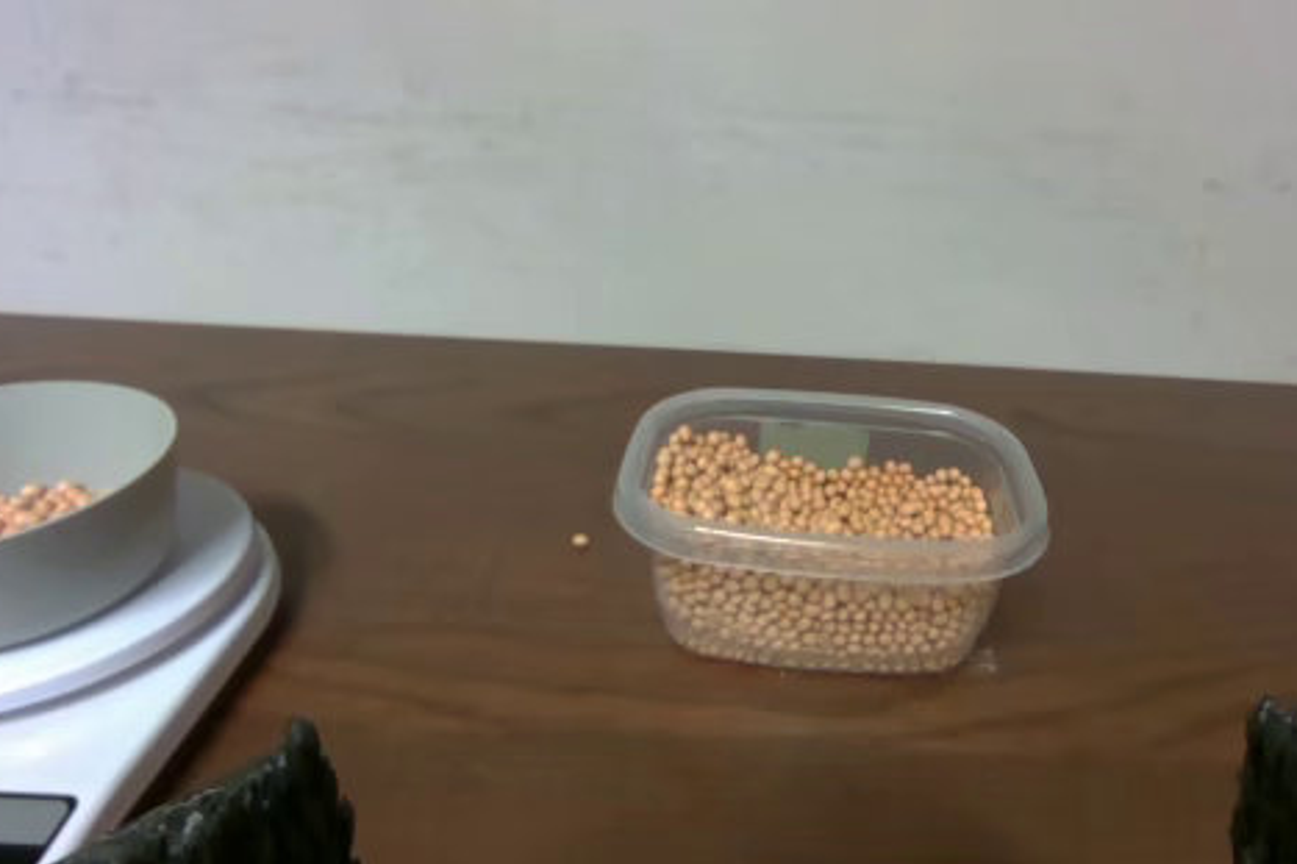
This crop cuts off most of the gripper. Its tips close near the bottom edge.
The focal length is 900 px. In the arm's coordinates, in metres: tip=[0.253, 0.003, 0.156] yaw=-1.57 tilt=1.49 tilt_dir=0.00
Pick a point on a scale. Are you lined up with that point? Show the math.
Scale: pixel (43, 723)
Going straight down, the gripper lands: below the picture
Gap right in the picture ≈ -0.225 m
Gap up in the picture ≈ 0.141 m
Picture right, in the arm's axes = (cos(yaw), sin(yaw)) = (cos(-1.57), sin(-1.57)) = (0.001, -1.000)
Picture up, in the arm's axes = (-sin(yaw), cos(yaw)) = (1.000, 0.001)
Move = gap right · picture right + gap up · picture up = -0.225 · (0.001, -1.000) + 0.141 · (1.000, 0.001) = (0.141, 0.225) m
New position = tip + move = (0.253, 0.003) + (0.141, 0.225) = (0.394, 0.228) m
Length of the move = √(0.141² + 0.225²) = 0.266 m
Lined up (within 0.02 m)? 0.266 ≥ 0.02, so no
